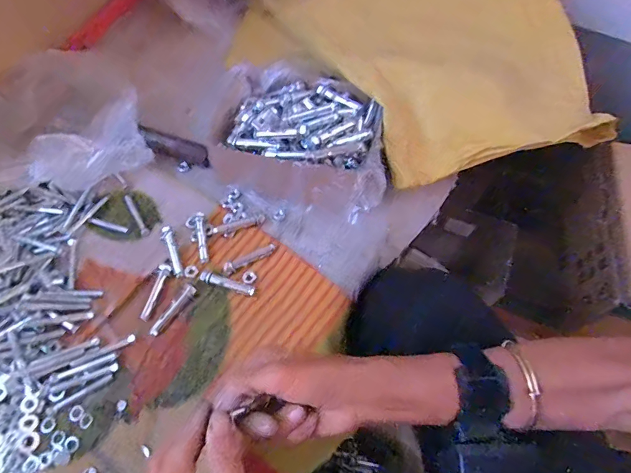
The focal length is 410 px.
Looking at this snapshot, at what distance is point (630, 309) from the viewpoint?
0.55m

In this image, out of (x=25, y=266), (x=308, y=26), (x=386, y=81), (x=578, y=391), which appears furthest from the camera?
(x=308, y=26)

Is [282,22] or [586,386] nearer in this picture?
[586,386]

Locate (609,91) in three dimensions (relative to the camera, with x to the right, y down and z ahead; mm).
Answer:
(556, -275, 793)

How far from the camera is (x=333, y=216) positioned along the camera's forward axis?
0.45 meters

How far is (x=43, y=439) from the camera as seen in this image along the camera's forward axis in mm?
342

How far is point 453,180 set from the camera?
499 mm

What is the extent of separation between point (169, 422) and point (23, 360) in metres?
0.14

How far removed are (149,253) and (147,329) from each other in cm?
8.1

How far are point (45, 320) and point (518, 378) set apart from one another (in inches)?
16.06

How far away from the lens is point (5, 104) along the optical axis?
0.48 metres

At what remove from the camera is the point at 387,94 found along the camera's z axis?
1.496 feet

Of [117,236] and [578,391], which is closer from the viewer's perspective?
[578,391]

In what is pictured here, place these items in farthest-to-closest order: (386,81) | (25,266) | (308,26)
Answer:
(308,26)
(386,81)
(25,266)

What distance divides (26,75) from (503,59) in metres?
0.62

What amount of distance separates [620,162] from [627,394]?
1.918ft

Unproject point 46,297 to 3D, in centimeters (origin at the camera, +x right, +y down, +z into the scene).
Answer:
(-25.6, 5.8, 38.4)

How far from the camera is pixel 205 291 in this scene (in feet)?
1.34

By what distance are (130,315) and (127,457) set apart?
0.400ft

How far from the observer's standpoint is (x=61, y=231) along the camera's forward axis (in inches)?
16.70

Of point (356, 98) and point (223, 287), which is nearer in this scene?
point (223, 287)

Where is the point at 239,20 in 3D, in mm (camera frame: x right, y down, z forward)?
(-109, -308, 585)

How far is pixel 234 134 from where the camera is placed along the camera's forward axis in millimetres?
433
